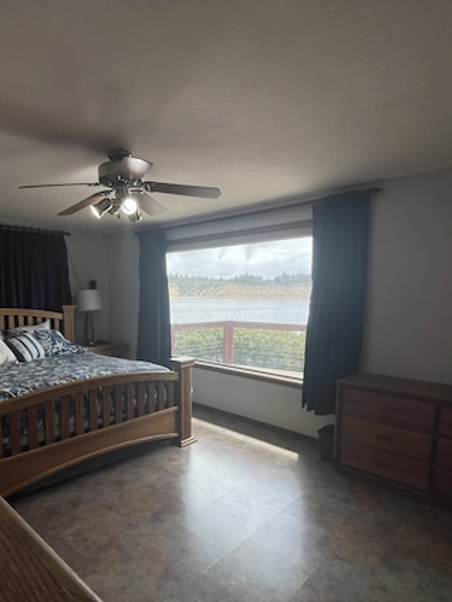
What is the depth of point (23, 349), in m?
3.572
